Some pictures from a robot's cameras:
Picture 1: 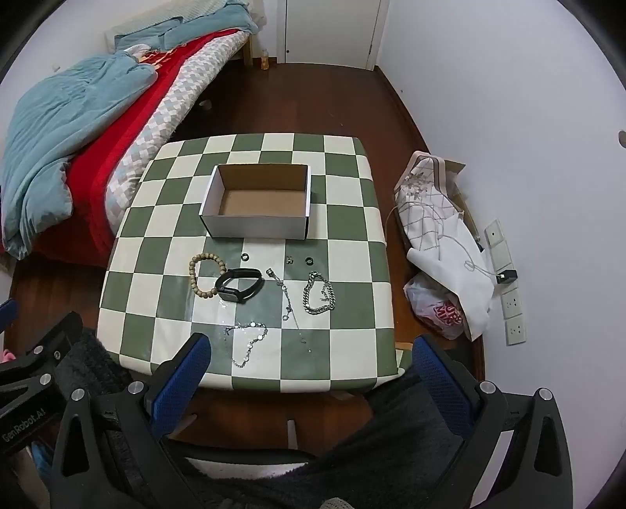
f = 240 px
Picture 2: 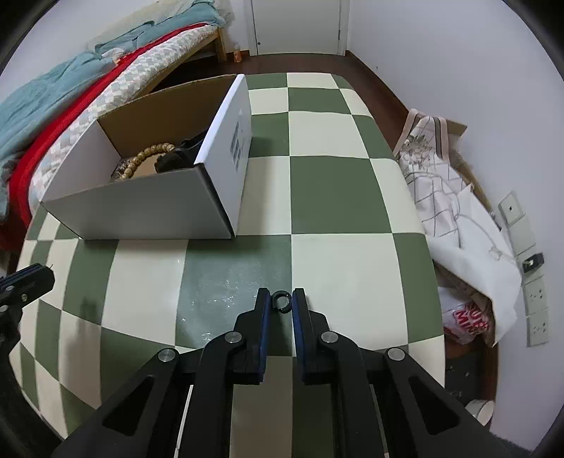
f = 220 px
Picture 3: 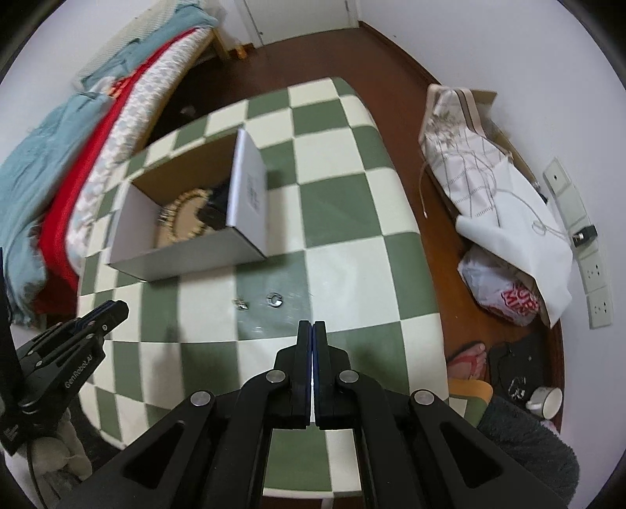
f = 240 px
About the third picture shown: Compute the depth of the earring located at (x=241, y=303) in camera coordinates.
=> 230 millimeters
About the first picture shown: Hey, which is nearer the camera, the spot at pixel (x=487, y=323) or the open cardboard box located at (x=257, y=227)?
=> the open cardboard box located at (x=257, y=227)
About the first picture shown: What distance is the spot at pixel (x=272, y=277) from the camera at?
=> 404 millimeters
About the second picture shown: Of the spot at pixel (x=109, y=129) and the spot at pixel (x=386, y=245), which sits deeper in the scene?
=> the spot at pixel (x=109, y=129)
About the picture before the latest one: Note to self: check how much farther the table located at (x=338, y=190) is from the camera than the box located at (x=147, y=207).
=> 53 millimeters
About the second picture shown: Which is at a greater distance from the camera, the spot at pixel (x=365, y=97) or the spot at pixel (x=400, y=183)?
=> the spot at pixel (x=365, y=97)
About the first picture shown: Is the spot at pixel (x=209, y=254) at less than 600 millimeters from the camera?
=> yes
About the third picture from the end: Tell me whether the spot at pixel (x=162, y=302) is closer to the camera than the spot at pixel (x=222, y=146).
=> yes
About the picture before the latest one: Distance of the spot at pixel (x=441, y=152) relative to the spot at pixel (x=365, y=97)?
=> 803 millimeters
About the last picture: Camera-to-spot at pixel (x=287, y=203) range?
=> 256 millimeters
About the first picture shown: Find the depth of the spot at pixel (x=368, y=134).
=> 1268 millimeters
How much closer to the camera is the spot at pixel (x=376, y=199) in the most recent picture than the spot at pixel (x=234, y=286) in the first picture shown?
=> 157 millimeters
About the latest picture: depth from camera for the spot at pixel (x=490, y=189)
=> 455 millimeters
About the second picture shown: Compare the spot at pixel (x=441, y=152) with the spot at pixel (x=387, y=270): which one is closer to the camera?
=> the spot at pixel (x=387, y=270)
